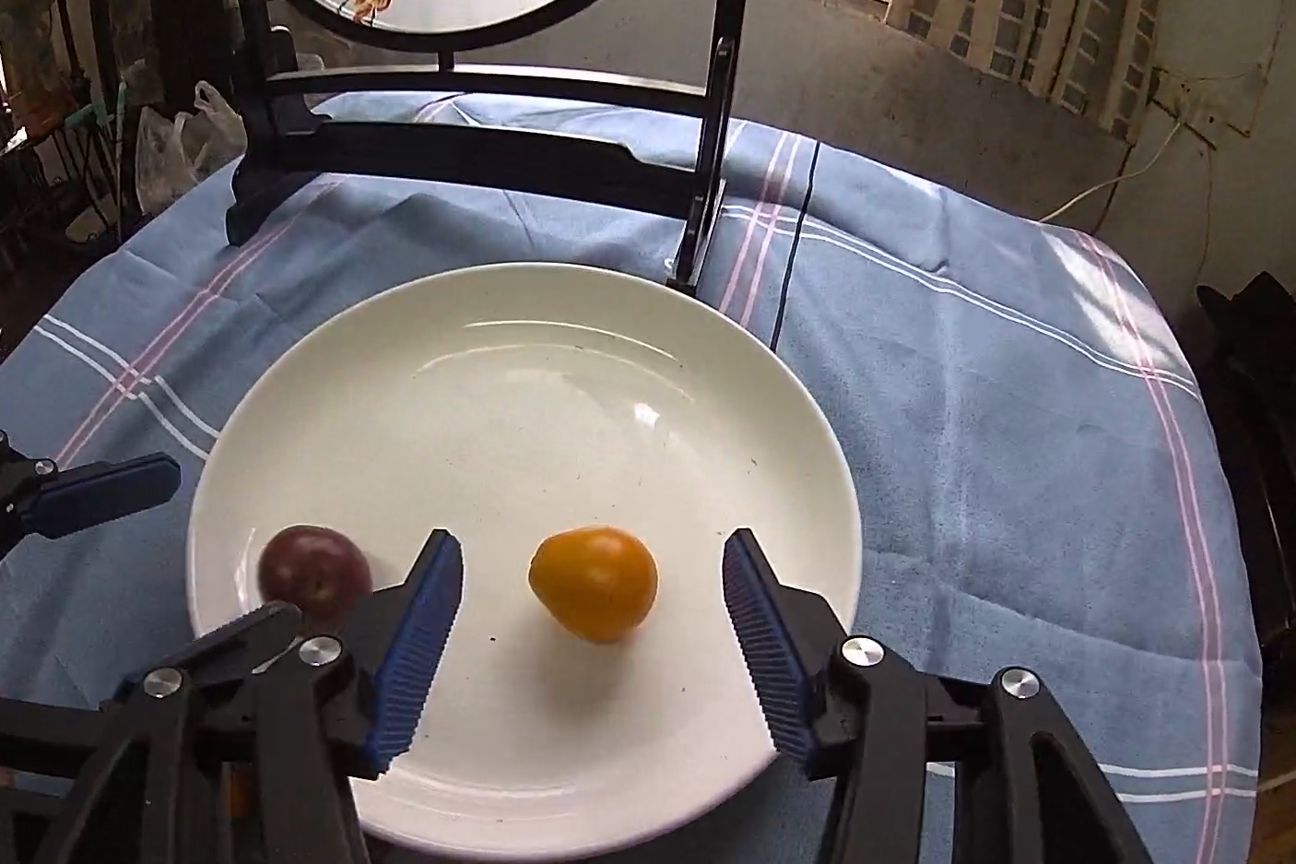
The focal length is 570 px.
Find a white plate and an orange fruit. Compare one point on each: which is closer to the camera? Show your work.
White plate: pixel (506, 408), depth ~ 25.2 cm
Orange fruit: pixel (593, 578), depth ~ 17.0 cm
Compare the depths: 17.0 < 25.2
Closer: orange fruit
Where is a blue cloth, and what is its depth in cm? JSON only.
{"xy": [1007, 396], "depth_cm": 27.4}
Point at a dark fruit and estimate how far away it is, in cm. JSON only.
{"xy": [316, 570], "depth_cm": 16.1}
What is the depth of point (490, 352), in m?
0.271
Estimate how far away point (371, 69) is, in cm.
31.5
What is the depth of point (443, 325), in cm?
27.0
